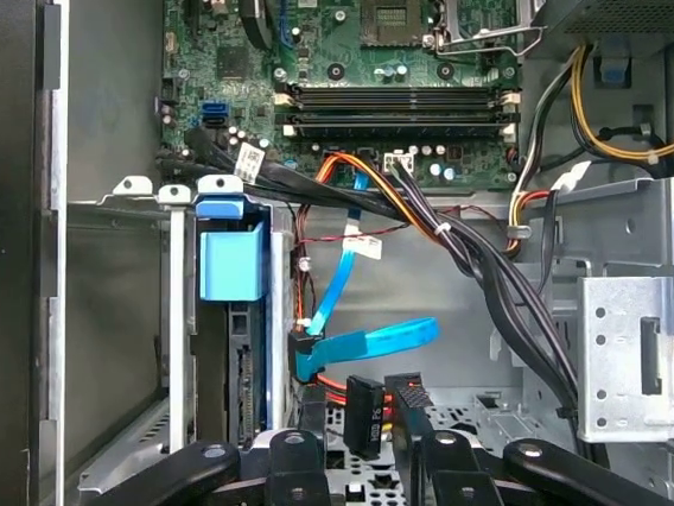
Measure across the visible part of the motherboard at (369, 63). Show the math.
Actual span ≈ 24.3 cm
Opposite edges: (164, 63), (517, 63)
Span in pixels = 517 - 164 = 353 px
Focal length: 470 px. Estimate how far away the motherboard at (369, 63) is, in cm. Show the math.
Distance = focal length · actual span / span in pixels = 470 · 24.3 / 353 = 32.4 cm
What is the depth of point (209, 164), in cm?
26.9
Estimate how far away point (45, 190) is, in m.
0.170
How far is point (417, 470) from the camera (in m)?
0.115
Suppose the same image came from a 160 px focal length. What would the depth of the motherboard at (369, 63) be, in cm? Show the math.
Distance = focal length · actual span / span in pixels = 160 · 24.3 / 353 = 11.0 cm
